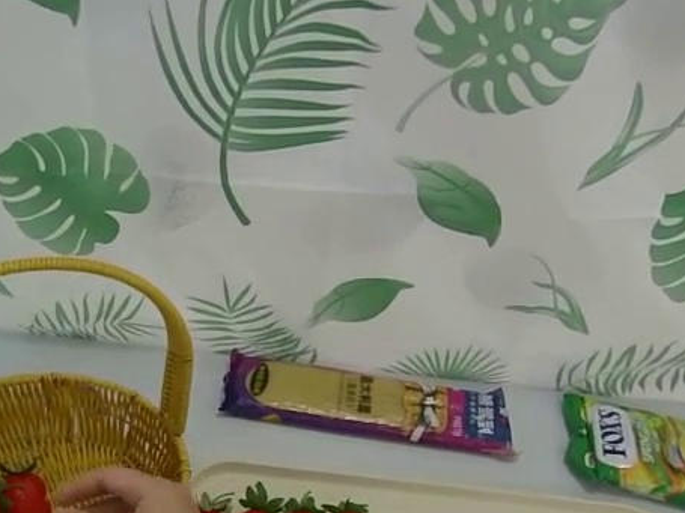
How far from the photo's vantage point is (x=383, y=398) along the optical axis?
74.6 cm

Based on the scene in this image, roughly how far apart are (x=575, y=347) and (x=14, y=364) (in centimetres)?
62.1

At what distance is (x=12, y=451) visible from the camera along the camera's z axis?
0.61m

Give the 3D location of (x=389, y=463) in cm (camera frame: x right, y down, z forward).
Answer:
(4.5, 21.3, 67.2)

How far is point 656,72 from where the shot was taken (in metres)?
0.62

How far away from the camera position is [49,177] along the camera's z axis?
2.146 ft

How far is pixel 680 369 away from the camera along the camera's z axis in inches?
31.59

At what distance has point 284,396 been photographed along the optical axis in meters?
0.72

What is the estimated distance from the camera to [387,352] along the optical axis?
2.640ft

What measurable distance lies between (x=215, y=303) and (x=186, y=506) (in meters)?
0.36

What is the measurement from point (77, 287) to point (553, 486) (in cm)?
51.0

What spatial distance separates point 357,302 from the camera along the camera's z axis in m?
0.76

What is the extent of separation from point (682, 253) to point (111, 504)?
1.786ft

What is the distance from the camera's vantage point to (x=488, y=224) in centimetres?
68.9

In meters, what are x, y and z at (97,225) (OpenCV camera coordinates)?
(-0.238, -0.036, 0.698)

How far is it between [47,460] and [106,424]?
0.215ft

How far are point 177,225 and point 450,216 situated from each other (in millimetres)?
257

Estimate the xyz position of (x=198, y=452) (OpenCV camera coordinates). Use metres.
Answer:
(-0.133, 0.202, 0.653)
